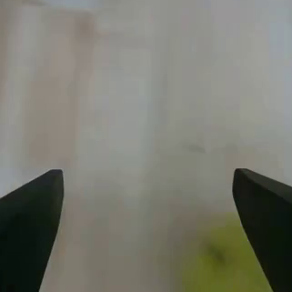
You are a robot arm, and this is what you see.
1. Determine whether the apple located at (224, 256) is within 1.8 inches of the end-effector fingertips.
No
